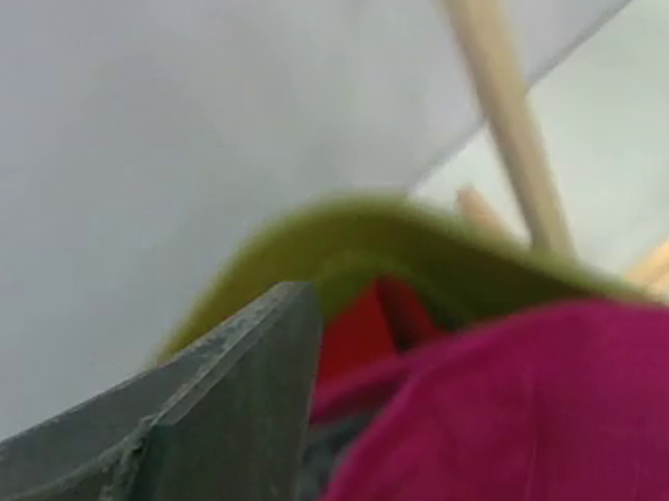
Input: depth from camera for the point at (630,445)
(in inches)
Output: ~11.0 in.
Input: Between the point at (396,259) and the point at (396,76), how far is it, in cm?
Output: ~16.3 cm.
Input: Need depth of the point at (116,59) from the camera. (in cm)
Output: ~46.4 cm.
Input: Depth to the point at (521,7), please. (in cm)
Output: ~60.2 cm.
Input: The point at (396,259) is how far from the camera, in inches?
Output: ~18.2 in.
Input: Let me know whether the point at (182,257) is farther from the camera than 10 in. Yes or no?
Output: Yes.
